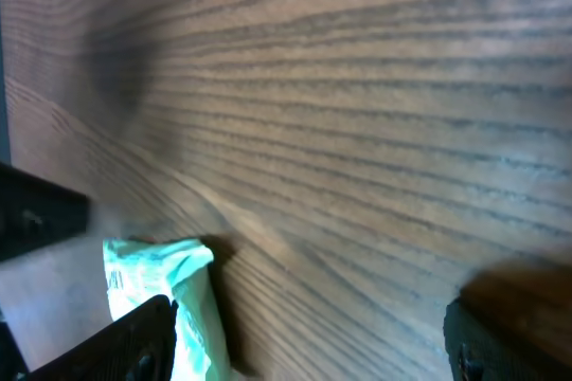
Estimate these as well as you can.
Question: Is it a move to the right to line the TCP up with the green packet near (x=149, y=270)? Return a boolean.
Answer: False

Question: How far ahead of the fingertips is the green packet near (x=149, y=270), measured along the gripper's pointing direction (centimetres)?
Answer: 5.0 centimetres.

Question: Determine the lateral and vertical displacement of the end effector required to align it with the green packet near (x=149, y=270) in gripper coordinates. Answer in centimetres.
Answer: Left 7.5 centimetres and down 2.4 centimetres.

